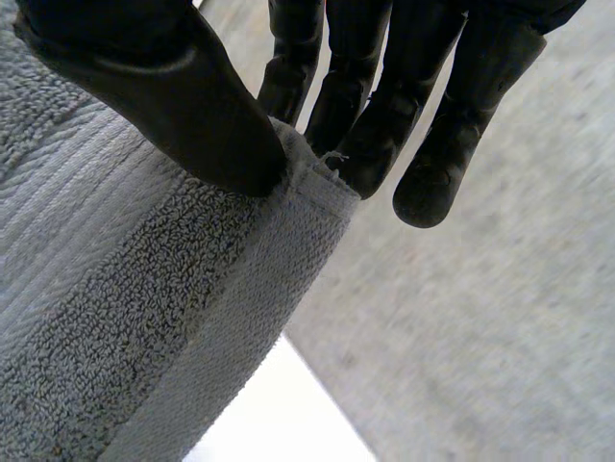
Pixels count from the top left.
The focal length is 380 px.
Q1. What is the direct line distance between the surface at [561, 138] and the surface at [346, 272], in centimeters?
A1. 37.5 cm

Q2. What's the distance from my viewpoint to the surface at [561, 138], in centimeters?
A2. 51.4 cm

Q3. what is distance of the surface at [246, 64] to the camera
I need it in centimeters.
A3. 79.6 cm

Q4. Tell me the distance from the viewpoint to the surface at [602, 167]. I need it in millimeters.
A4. 490 mm

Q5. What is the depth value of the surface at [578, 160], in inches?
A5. 19.8 in

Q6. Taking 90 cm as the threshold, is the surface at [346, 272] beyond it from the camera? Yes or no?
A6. No

